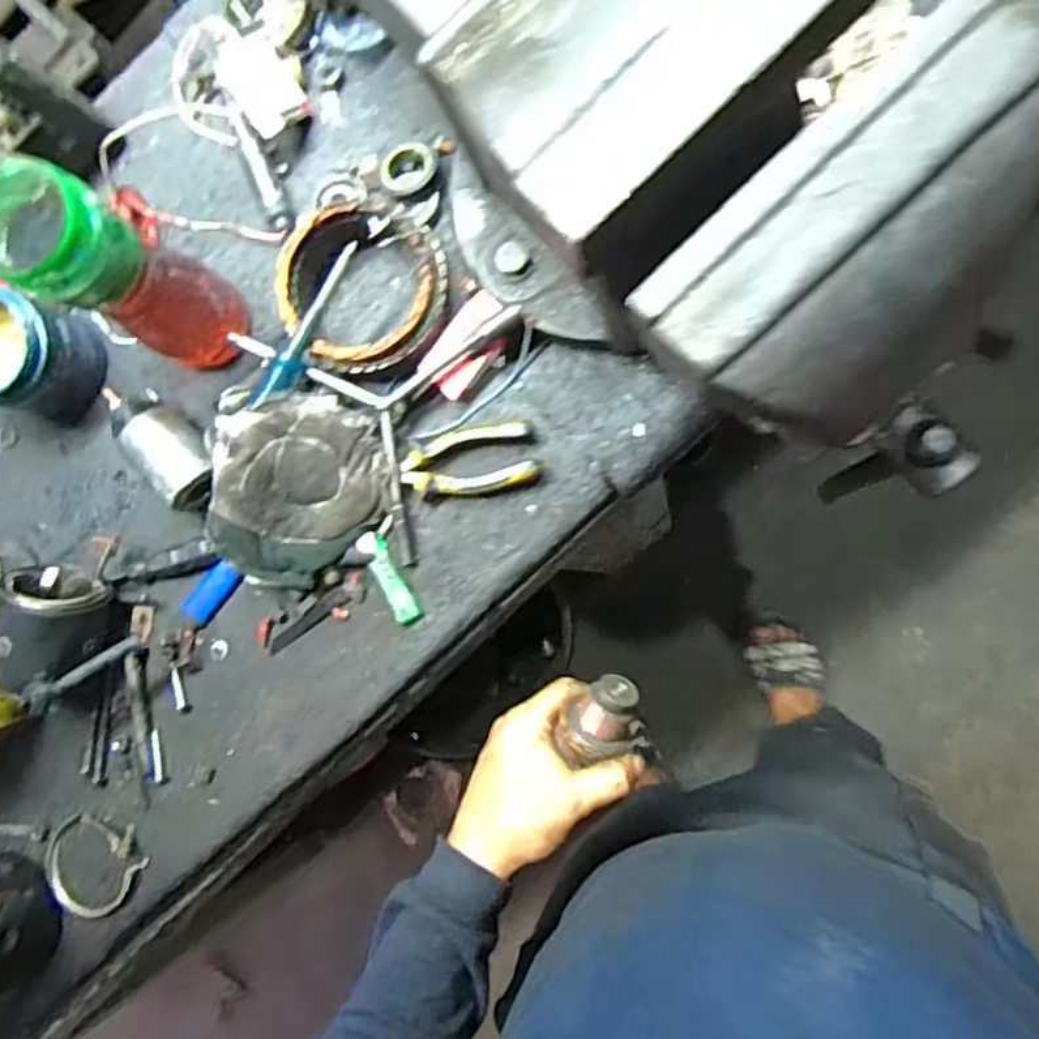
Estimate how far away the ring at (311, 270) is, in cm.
58.7
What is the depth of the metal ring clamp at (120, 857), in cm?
62.6
